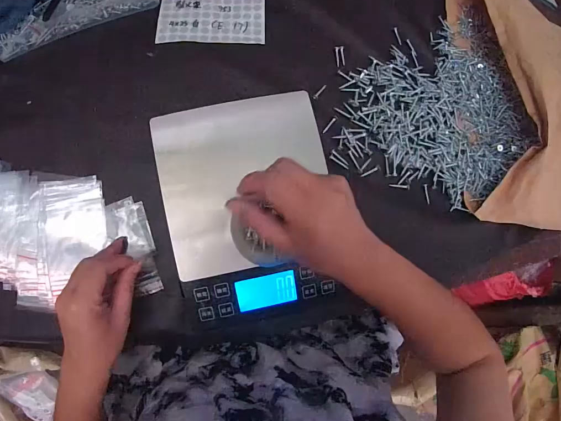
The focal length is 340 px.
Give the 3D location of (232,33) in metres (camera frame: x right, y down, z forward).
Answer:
(-0.050, -0.205, 0.353)

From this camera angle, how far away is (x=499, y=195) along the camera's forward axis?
1.170ft

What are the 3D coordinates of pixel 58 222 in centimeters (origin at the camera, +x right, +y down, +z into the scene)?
(-23.4, 1.2, 30.6)

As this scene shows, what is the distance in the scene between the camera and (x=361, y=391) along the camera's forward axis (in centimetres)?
28.9

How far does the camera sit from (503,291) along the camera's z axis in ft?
1.930

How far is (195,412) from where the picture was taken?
0.258 m

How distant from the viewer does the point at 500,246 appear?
16.36 inches

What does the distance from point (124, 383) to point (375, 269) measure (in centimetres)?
35.0

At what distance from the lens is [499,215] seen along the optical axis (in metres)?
0.364

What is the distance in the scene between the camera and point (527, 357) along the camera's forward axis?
0.543 meters

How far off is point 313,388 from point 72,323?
23.2 centimetres

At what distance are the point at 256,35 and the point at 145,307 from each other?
33.1 centimetres

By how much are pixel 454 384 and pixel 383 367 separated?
99mm

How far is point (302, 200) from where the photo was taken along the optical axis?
9.38 inches

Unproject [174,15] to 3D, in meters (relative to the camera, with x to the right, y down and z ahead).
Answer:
(-0.119, -0.234, 0.343)

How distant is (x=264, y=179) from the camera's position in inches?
9.65
